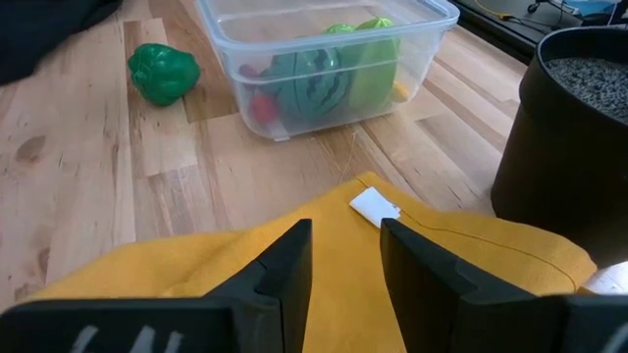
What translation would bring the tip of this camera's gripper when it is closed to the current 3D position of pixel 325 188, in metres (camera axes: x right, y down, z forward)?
(-0.006, -0.012, 0.112)

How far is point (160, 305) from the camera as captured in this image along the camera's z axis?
1.43 inches

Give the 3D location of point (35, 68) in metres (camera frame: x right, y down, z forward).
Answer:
(-0.268, -0.105, 0.304)

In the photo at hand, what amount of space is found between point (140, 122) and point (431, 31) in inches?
9.07

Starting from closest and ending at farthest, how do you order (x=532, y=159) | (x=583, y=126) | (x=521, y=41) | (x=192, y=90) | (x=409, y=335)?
(x=409, y=335), (x=583, y=126), (x=532, y=159), (x=192, y=90), (x=521, y=41)

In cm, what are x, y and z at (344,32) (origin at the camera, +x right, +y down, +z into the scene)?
(1.7, -9.1, 20.0)

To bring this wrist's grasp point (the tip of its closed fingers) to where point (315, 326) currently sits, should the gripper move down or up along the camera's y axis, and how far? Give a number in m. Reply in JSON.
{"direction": "down", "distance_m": 0.050}

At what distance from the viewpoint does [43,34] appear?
32.6 cm

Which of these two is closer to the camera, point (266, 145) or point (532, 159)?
point (532, 159)

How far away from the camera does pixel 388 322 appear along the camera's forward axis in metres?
0.15

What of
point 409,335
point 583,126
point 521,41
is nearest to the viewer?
point 409,335

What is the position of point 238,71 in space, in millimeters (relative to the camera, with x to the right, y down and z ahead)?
(-48, -66, 197)

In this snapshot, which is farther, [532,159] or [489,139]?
[489,139]

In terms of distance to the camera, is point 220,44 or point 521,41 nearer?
point 220,44

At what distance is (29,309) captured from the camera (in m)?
0.04

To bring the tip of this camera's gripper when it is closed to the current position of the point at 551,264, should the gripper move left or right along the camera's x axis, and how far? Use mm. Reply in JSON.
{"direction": "right", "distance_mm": 91}

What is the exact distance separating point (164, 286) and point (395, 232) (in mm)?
114

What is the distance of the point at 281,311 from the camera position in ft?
0.20

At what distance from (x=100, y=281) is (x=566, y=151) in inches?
8.48

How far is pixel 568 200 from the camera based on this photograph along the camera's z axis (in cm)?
15.5

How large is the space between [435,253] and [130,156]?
0.23 meters

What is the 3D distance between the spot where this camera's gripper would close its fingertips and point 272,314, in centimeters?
5.9

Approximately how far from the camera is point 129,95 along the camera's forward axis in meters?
0.28

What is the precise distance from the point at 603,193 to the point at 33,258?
0.28m

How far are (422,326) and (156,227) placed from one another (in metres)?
0.17

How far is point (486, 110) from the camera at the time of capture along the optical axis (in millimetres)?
299

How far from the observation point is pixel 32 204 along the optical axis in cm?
19.8
